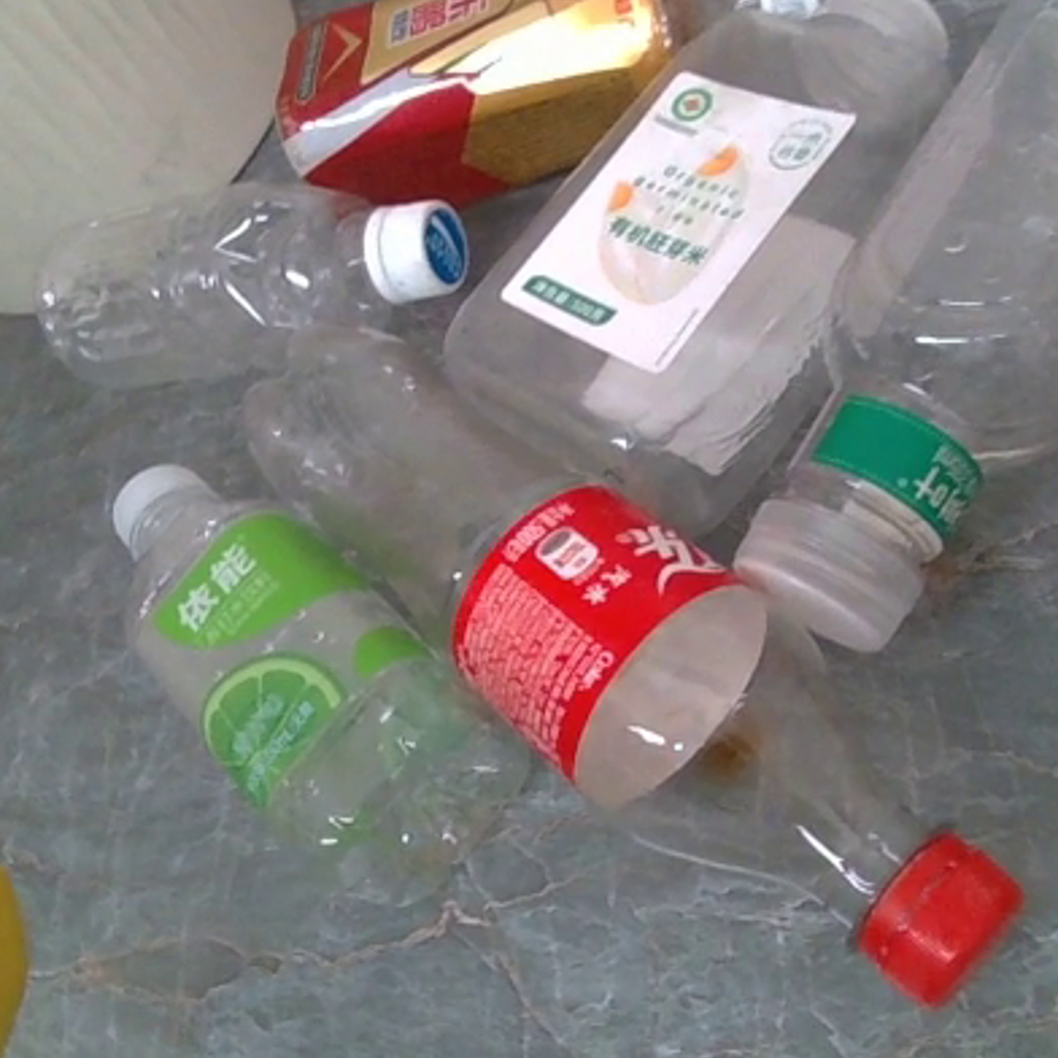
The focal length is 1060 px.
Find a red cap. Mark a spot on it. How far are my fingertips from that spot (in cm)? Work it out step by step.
Where the fingertips would meet: at (546, 908), depth ≈ 9.3 cm
Red cap: at (948, 905), depth ≈ 18.9 cm
Forward = object depth − fingertip depth = 18.9 − 9.3 = 9.6 cm
Right of the fingertips ≈ 7.3 cm
Down from the fingertips ≈ 3.6 cm
Distance = √(forward² + right² + down²) = √(9.6² + 7.3² + 3.6²) = 12.6 cm
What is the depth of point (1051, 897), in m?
0.222
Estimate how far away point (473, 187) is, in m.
0.370
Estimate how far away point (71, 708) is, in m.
0.369
